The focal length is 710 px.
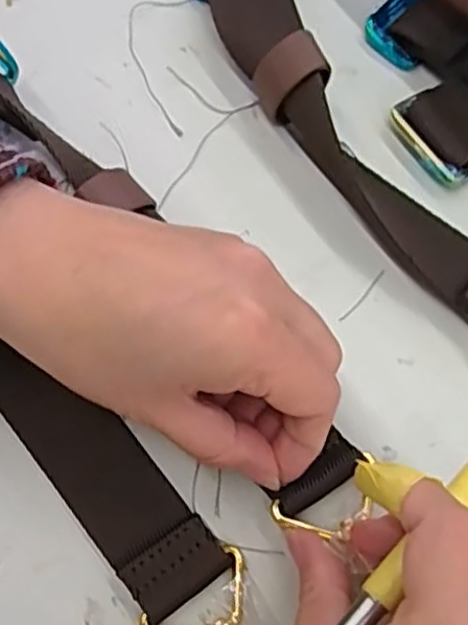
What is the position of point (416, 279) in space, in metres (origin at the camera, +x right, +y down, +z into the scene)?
(0.073, -0.012, 0.293)

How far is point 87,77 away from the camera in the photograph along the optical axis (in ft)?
1.053

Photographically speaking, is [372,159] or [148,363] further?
[372,159]

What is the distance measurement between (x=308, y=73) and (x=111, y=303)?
0.141 m

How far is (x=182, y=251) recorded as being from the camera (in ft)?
0.687

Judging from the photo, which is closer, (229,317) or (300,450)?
(229,317)

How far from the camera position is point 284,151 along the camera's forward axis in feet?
1.033

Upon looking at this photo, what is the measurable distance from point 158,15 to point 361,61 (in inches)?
3.64

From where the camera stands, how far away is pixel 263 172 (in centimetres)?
30.8

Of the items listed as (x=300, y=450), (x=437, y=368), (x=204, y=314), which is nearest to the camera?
(x=204, y=314)

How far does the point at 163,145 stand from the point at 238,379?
0.461ft

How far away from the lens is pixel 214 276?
204 millimetres

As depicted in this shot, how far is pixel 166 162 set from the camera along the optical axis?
30.6 cm

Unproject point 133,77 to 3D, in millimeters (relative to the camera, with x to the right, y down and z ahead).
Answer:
(-45, -100, 321)

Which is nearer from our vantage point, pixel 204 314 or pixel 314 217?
pixel 204 314

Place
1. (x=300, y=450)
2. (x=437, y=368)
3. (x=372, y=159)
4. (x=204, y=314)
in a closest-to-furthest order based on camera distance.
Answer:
1. (x=204, y=314)
2. (x=300, y=450)
3. (x=437, y=368)
4. (x=372, y=159)

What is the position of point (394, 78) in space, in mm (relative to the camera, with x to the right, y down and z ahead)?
(69, -99, 327)

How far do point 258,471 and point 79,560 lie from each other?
0.236ft

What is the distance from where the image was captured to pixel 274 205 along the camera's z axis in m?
0.302

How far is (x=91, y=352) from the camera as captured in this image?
0.664ft

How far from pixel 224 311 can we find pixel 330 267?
0.105 m

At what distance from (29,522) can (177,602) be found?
6.1cm

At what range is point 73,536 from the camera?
0.243 m
